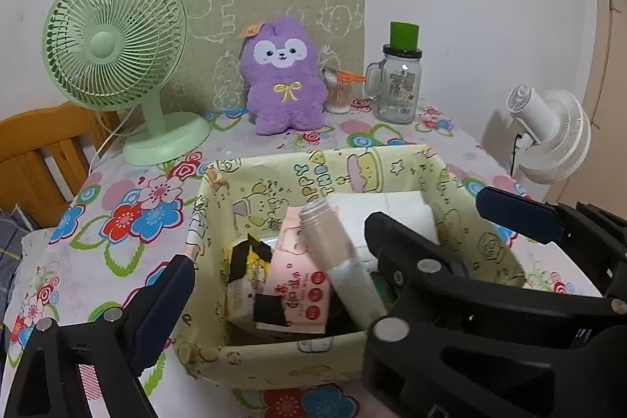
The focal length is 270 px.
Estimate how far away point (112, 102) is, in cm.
31.4
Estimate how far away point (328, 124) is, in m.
0.48
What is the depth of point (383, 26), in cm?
49.0
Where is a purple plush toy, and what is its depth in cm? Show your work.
Position in the image: (287, 94)
Endpoints: (246, 82), (317, 70)
Span in pixels = √((317 - 246)² + (82 - 70)²) = 72 px
Actual span ≈ 12.3 cm
Distance = focal length · actual span / span in pixels = 270 · 12.3 / 72 = 46.1 cm
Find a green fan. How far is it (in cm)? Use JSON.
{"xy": [116, 26], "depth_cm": 23.8}
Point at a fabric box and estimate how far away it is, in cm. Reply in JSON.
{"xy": [247, 194], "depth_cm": 22.8}
